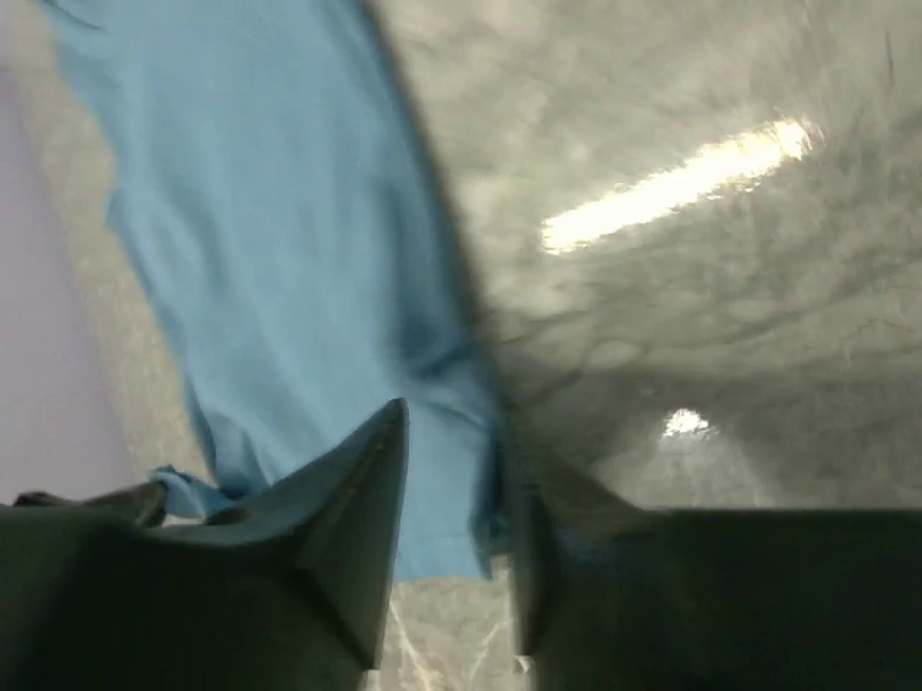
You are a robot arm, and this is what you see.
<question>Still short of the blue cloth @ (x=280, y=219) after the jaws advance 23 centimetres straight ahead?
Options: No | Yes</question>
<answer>No</answer>
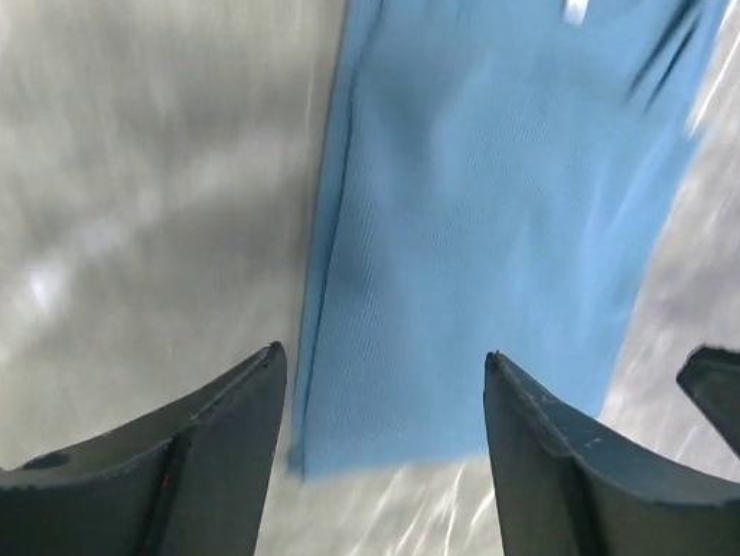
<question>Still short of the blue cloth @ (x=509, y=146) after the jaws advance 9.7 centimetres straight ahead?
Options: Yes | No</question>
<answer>Yes</answer>
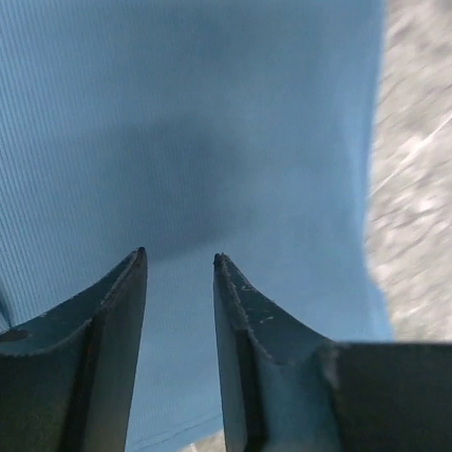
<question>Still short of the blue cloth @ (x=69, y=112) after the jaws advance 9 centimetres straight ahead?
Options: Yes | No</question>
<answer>No</answer>
